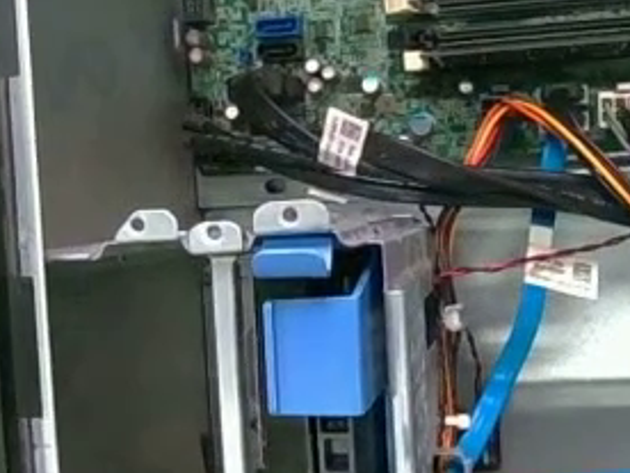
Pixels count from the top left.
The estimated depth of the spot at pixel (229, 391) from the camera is 210 mm.
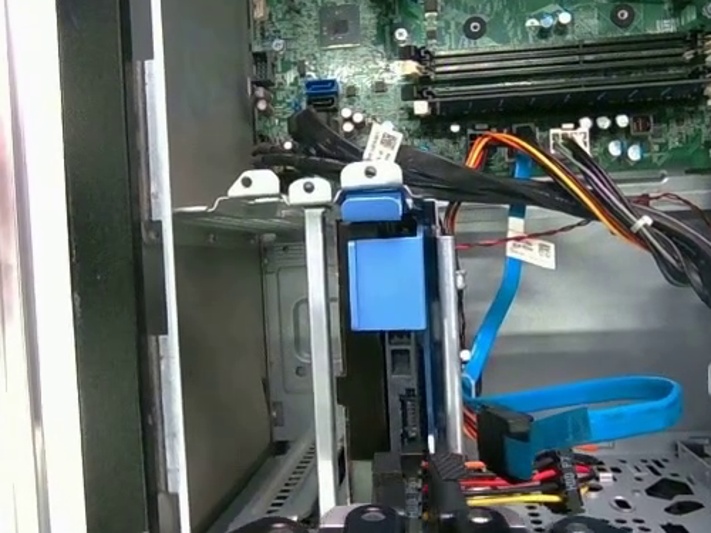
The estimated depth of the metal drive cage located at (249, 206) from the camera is 179 mm.
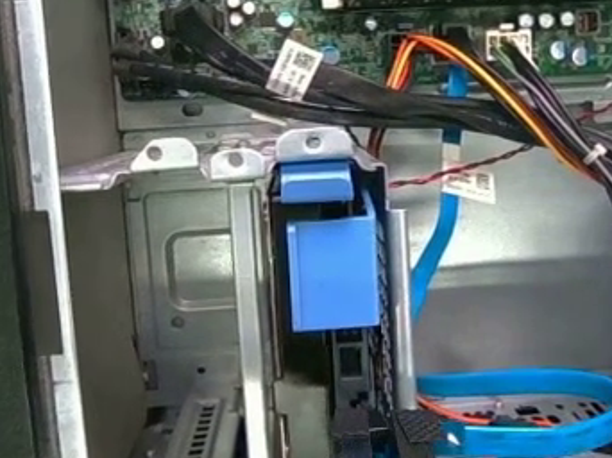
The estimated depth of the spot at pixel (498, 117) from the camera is 255 mm.
